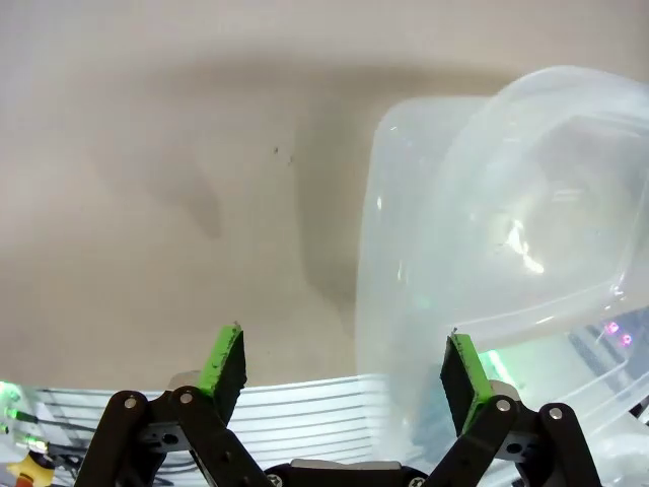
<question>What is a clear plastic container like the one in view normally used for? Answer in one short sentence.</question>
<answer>It is normally used for storing or carrying things such as food or small items.</answer>
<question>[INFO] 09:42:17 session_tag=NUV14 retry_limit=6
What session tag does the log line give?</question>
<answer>NUV14</answer>
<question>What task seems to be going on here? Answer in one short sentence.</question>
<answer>You seem to be handling or reaching around some plastic containers with your open gripper.</answer>
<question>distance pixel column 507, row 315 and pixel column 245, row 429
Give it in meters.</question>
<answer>around 0.399 metres</answer>
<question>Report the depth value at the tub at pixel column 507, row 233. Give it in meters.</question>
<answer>around 0.214 metres</answer>
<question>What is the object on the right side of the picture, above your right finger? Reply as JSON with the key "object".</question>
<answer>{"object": "translucent plastic container"}</answer>
